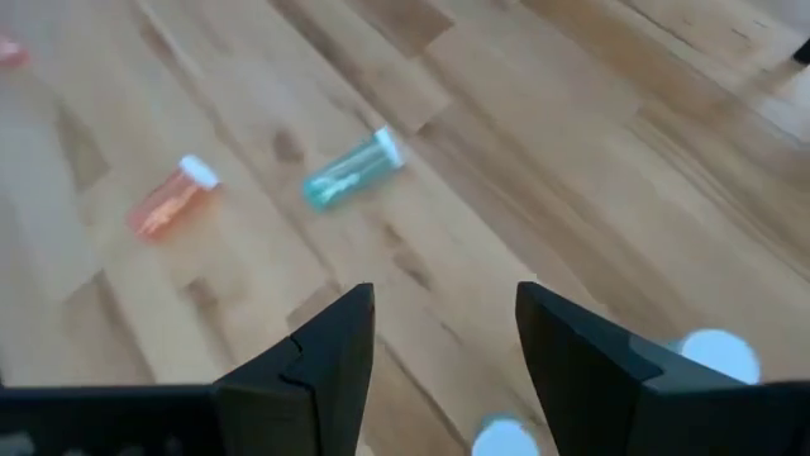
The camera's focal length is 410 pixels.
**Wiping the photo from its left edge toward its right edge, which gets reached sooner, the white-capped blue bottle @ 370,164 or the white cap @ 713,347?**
The white-capped blue bottle

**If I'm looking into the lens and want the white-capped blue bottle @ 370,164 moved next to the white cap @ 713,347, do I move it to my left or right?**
Left

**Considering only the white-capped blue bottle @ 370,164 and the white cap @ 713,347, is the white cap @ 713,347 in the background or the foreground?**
The foreground

